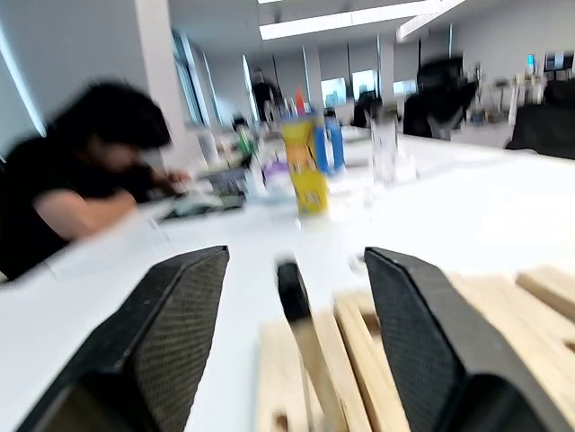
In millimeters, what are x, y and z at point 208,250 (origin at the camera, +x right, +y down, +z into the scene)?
(-27, 5, 89)

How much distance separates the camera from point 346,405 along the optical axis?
0.586ft

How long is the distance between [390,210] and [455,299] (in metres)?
0.497

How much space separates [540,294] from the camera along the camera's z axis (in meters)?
0.253

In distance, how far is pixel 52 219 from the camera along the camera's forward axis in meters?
0.616

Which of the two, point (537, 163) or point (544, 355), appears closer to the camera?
point (544, 355)

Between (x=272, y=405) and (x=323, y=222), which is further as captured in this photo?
(x=323, y=222)

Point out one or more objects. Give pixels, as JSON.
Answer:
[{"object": "thin pale stick", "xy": [305, 333]}]

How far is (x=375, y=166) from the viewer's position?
0.724 meters

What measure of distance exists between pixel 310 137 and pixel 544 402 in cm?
51.2

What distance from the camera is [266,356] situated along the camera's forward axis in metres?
0.227

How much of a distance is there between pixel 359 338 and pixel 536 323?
0.141 meters

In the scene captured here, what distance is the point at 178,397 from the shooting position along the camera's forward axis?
0.065 m

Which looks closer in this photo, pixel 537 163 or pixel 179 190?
pixel 537 163

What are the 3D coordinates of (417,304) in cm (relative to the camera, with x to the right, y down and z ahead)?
(2.8, 1.6, 6.2)

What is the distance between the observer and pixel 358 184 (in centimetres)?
70.6

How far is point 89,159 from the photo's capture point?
0.786m

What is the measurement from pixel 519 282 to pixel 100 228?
79.7cm
